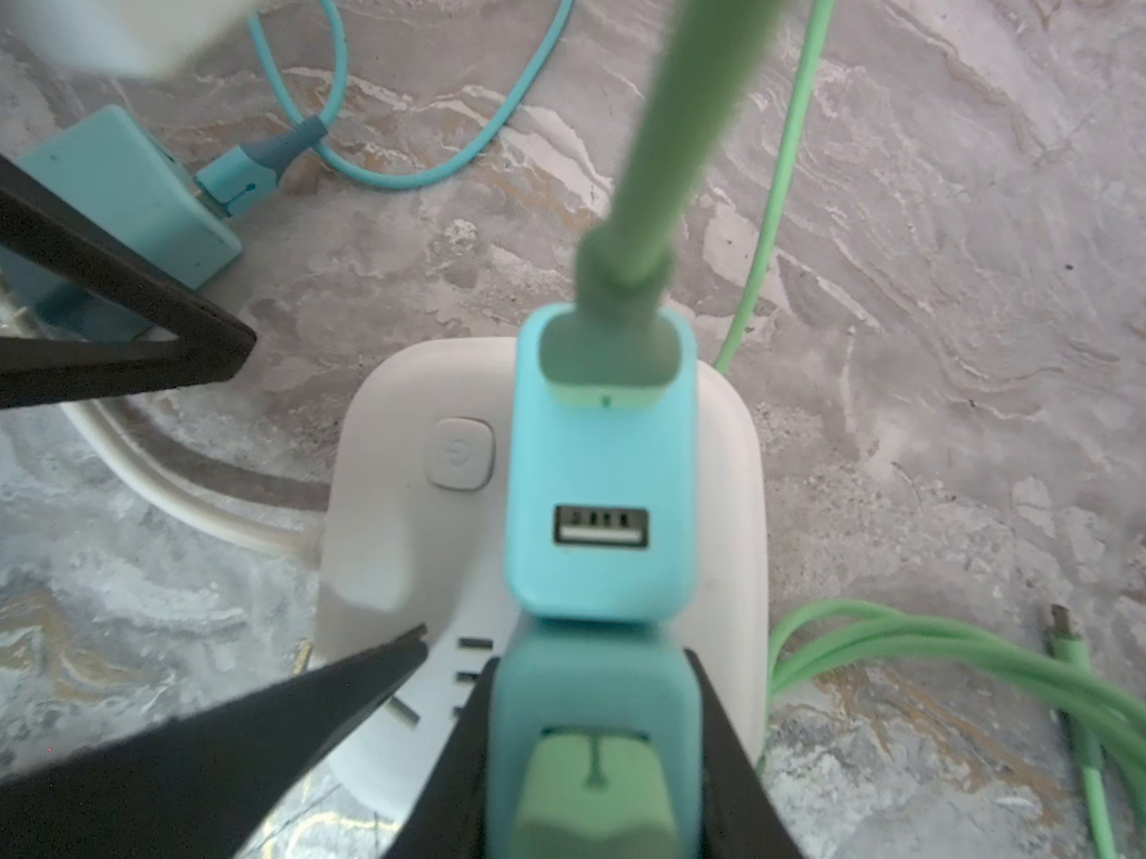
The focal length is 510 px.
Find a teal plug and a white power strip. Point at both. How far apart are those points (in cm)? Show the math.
Teal plug: at (240, 176), depth ≈ 14.0 cm
White power strip: at (418, 492), depth ≈ 11.5 cm
Difference across the image ≈ 9.5 cm
Depth difference = 14.0 - 11.5 = 2.5 cm
Straight-line distance = √(difference across the image² + depth difference²) = √(9.5² + 2.5²) = 9.8 cm
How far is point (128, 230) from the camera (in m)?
0.126
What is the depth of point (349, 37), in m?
0.167
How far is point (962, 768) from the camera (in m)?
0.140
